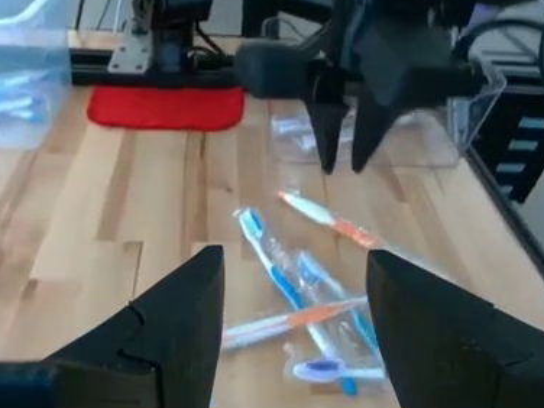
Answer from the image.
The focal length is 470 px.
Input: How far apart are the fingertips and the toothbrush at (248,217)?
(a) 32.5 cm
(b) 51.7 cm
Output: a
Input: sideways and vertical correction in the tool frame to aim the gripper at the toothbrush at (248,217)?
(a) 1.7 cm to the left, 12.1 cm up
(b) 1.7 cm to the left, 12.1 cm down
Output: b
